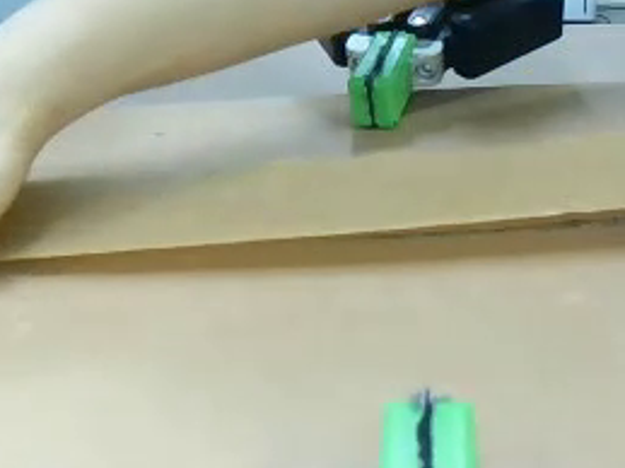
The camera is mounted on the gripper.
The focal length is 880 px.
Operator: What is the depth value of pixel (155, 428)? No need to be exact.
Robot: 19 cm
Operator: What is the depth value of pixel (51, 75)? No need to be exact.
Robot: 26 cm
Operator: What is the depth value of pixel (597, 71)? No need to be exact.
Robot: 60 cm
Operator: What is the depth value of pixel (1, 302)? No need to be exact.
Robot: 24 cm
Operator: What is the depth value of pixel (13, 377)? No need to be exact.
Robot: 21 cm
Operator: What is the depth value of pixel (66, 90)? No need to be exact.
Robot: 26 cm
